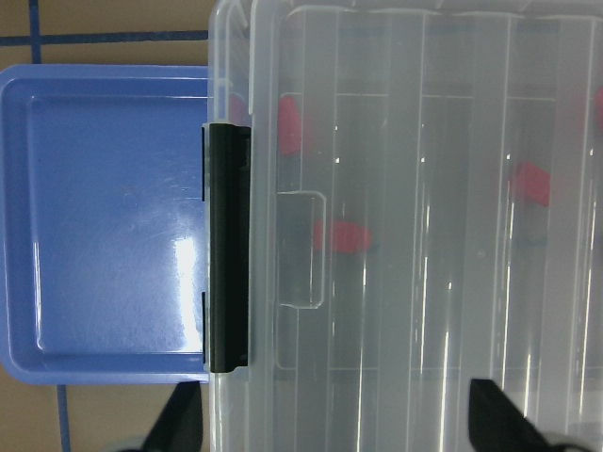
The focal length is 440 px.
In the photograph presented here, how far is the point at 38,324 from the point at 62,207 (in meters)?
0.132

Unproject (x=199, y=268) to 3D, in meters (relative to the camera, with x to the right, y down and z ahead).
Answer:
(-0.117, 0.048, 0.479)

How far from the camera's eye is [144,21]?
0.462m

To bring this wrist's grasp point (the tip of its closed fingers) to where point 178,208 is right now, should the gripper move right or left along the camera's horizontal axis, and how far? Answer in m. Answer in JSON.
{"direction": "left", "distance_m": 0.150}

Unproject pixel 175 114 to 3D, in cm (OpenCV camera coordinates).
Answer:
(-13.9, -11.9, 46.8)

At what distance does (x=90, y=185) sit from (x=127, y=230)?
0.201ft

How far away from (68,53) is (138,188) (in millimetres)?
161

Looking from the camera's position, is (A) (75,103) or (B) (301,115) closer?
(B) (301,115)

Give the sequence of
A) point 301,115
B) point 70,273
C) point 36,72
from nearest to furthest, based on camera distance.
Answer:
point 301,115 < point 36,72 < point 70,273

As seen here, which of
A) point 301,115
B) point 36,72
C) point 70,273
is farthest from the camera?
point 70,273

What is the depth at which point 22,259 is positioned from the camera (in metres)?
0.462

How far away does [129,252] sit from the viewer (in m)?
0.476

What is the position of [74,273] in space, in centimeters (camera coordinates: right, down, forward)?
(-25.2, 5.3, 47.6)

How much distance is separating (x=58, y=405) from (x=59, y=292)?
12.9 cm

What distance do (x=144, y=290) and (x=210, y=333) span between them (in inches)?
8.04

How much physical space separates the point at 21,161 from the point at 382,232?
0.393 metres

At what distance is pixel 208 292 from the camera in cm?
31.1

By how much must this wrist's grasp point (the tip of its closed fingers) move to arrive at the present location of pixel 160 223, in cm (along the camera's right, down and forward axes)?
(-17.0, -6.0, 31.5)

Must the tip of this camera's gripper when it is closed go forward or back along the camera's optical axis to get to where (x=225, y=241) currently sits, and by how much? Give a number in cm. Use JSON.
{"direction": "forward", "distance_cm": 14.4}

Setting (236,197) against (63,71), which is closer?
(236,197)

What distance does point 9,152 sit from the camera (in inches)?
17.67

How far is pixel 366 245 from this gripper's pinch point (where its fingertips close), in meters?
0.156

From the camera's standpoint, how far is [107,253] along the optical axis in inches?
18.72

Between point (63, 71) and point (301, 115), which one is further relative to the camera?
point (63, 71)

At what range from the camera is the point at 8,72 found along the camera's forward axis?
17.21 inches

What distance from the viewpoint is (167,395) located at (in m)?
0.489

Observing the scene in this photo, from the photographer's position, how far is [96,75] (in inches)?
17.39
